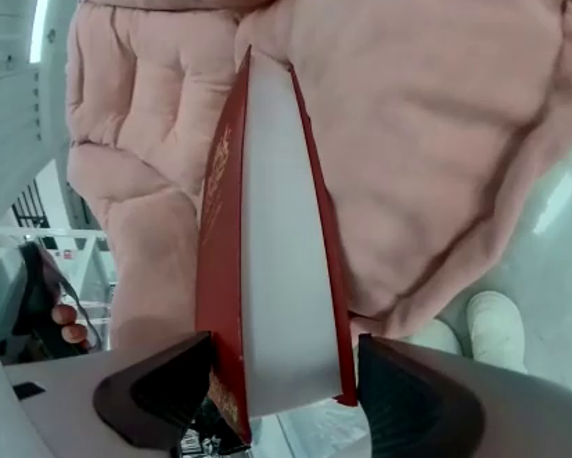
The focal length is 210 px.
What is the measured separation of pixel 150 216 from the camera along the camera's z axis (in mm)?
388

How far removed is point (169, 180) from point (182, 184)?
39 mm

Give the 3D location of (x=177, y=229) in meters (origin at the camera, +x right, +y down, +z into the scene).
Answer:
(-0.207, 0.000, 0.374)

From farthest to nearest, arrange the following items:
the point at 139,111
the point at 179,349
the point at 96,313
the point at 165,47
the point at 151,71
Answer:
1. the point at 96,313
2. the point at 139,111
3. the point at 151,71
4. the point at 165,47
5. the point at 179,349

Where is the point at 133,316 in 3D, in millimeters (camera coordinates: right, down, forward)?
(-218, 126, 248)

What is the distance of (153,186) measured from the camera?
0.431 m

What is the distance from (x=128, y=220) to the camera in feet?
1.246

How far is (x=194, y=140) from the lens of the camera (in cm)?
38.0

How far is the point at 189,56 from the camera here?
0.289 metres

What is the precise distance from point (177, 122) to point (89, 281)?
1130 mm

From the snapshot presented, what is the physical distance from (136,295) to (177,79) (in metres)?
0.408

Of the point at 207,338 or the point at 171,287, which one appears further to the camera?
the point at 171,287

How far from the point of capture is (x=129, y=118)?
1.293 feet

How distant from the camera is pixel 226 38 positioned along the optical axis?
0.840ft

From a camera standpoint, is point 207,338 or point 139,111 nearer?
point 207,338

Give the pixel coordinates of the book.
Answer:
[272, 259]

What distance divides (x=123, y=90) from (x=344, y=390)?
61.8 centimetres

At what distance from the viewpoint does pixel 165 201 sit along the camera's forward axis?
41.8cm
